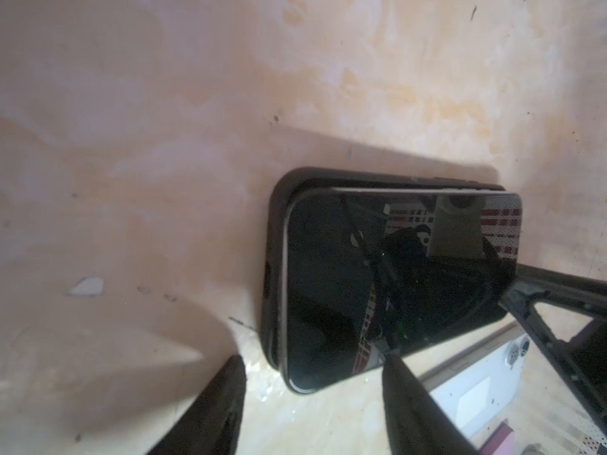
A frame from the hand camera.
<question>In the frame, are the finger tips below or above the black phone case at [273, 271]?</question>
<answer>The finger tips appear below the black phone case at [273, 271] in the frame.</answer>
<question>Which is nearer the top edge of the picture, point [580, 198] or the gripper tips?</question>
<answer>Point [580, 198] is closer to the top edge than the gripper tips.</answer>
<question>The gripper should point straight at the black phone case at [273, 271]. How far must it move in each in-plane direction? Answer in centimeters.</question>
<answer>Roughly 1.3 cm to the left and 3.5 cm up.</answer>
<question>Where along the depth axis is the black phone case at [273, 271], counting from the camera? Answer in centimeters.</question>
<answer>Its depth is about 8.8 cm.</answer>
